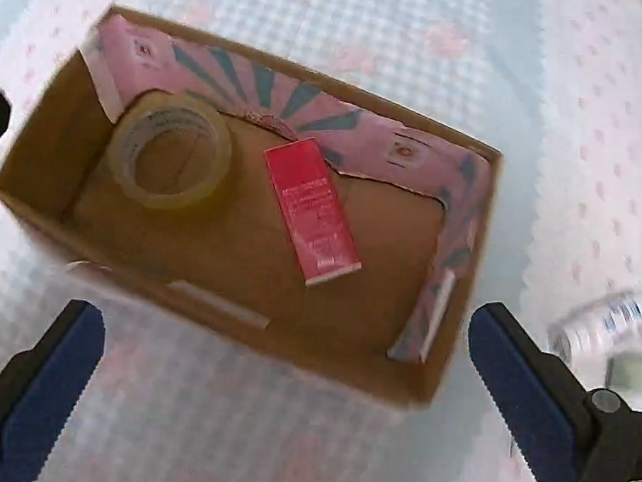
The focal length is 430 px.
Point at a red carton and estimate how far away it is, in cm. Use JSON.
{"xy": [314, 209], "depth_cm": 29.1}
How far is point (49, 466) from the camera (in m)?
0.250
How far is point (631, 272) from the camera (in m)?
0.296
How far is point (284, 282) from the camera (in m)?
0.306
